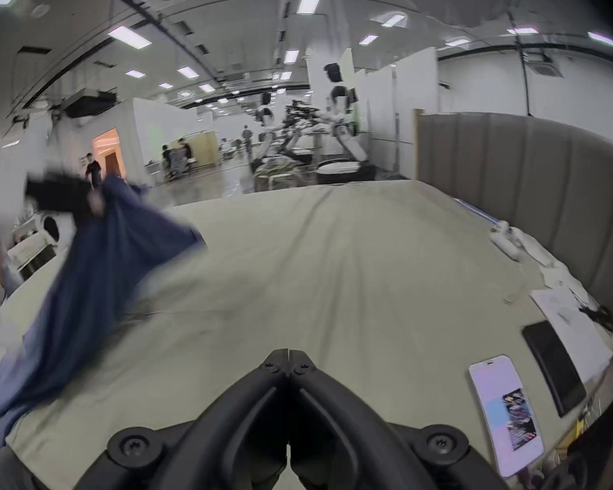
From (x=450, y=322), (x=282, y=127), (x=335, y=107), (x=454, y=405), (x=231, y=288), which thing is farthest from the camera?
(x=282, y=127)

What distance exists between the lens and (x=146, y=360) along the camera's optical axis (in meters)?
0.227

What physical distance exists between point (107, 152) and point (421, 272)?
8074 mm

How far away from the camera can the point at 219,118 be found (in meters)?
6.070

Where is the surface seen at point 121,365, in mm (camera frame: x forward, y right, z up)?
(212, -264, -171)

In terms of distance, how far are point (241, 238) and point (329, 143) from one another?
4.777 meters

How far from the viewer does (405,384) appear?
0.647ft

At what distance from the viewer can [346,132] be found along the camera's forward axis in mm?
2364

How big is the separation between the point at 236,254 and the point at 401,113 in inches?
130.05

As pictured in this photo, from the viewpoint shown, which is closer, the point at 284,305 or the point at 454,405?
the point at 454,405

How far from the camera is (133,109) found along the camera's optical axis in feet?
14.305

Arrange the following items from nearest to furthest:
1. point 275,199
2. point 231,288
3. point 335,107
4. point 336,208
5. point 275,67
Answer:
point 231,288
point 336,208
point 275,199
point 335,107
point 275,67

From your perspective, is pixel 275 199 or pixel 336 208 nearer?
pixel 336 208

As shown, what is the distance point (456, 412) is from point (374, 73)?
169.72 inches

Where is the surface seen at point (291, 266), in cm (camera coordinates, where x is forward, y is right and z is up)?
(42.1, -2.8, -4.1)

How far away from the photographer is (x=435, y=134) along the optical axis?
0.808 m

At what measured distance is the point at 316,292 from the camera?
0.348 m

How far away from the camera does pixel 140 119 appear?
15.352ft

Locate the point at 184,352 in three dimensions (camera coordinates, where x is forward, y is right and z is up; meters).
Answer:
(0.247, -0.164, -0.145)

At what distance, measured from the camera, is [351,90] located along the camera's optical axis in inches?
82.63

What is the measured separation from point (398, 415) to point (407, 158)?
11.065 feet

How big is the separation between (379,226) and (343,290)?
27.2cm
